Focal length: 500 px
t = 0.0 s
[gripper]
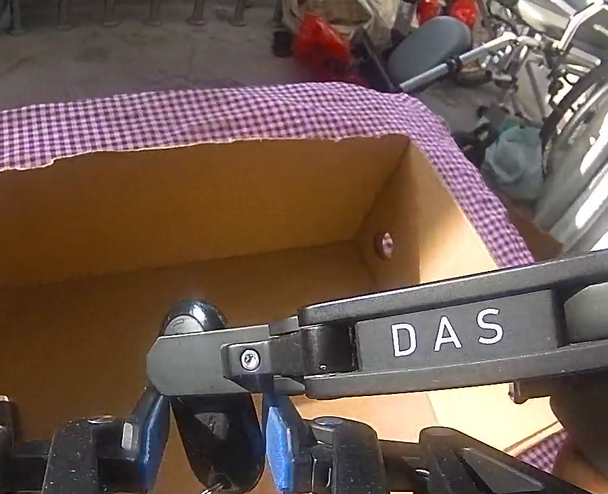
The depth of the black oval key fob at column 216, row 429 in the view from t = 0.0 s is 124 millimetres.
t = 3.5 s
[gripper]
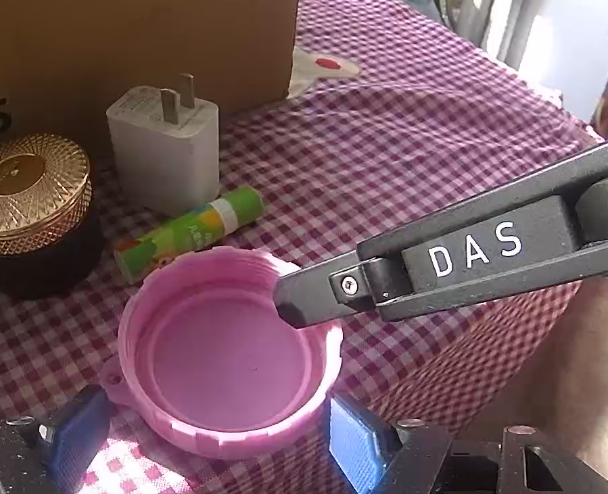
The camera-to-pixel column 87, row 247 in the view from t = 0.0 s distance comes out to 279 millimetres.
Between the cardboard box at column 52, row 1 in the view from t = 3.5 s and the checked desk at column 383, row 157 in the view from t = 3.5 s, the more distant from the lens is the checked desk.
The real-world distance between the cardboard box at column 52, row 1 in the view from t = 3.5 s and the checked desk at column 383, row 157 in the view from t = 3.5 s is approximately 175 millimetres.
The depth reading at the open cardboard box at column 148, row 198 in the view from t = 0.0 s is 273 millimetres.
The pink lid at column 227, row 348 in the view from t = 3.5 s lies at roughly 159 millimetres from the camera.
